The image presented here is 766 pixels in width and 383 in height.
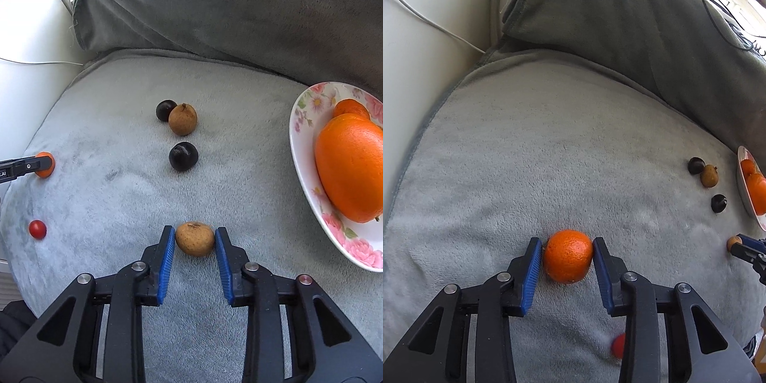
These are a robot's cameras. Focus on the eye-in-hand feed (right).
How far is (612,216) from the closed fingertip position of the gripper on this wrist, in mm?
46

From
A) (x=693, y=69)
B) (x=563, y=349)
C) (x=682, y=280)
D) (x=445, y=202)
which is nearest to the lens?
(x=563, y=349)

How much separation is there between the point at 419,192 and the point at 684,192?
27.2cm

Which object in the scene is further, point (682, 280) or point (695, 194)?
point (695, 194)

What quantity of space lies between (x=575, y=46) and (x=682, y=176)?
22.1 centimetres

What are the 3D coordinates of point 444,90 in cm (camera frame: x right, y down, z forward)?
(-15.2, -12.2, 14.9)

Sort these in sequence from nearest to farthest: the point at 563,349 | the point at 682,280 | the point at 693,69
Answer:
the point at 563,349 < the point at 682,280 < the point at 693,69

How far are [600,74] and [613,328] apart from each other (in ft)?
0.993

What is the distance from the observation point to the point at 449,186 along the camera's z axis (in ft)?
0.407

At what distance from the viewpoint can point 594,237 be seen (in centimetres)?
14.0

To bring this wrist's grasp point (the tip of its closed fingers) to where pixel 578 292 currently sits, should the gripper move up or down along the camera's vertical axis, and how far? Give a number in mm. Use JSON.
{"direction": "down", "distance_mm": 37}

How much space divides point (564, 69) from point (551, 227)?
206mm

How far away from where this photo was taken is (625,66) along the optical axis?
0.211 metres

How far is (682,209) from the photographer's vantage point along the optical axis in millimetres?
175

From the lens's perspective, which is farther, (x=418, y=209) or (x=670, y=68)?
(x=670, y=68)

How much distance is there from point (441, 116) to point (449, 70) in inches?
2.57

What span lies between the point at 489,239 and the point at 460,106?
0.145 meters

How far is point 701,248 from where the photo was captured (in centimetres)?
16.4

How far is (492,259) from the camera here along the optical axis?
0.373 ft

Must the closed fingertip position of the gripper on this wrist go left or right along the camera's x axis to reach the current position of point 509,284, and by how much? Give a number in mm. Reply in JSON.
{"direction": "left", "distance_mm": 24}

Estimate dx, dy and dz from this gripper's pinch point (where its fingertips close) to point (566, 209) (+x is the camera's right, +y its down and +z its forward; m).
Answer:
(-0.001, -0.023, 0.013)

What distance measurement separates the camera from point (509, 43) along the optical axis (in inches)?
7.12

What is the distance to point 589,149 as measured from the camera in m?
0.169

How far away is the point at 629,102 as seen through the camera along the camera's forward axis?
21.5cm

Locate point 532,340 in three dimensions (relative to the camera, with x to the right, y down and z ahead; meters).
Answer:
(-0.030, 0.108, 0.096)

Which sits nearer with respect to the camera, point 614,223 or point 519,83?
point 614,223

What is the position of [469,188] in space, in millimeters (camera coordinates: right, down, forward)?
(-84, -2, 128)
